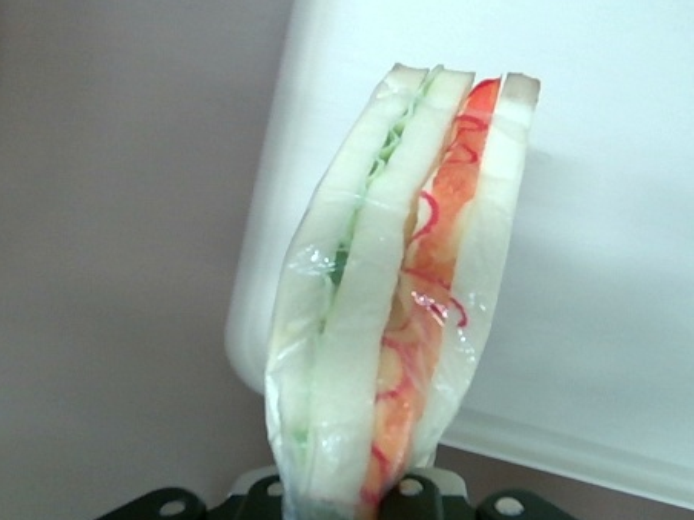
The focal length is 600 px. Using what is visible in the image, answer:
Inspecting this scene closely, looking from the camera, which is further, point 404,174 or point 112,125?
point 112,125

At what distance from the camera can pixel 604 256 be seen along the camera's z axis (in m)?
0.290

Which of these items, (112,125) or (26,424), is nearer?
(112,125)

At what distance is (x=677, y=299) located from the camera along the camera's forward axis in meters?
0.290

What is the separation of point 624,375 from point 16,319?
332 mm

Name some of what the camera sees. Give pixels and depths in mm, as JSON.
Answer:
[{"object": "sandwich", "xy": [403, 292], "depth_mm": 127}, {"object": "tray", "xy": [679, 183], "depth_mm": 276}]

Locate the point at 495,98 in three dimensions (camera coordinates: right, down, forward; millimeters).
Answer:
(39, -43, 154)

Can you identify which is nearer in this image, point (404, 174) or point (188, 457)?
point (404, 174)

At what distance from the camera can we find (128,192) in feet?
1.042

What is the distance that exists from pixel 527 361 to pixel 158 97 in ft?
0.758

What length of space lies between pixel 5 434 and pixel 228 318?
0.155 m

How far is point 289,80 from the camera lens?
11.48 inches

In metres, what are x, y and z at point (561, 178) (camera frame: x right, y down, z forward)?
(0.106, -0.040, 0.284)

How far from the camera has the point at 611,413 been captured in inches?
12.20

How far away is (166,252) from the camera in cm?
32.3

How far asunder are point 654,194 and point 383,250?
0.211 m

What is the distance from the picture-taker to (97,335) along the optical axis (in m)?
0.341

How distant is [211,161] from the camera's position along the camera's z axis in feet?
1.011
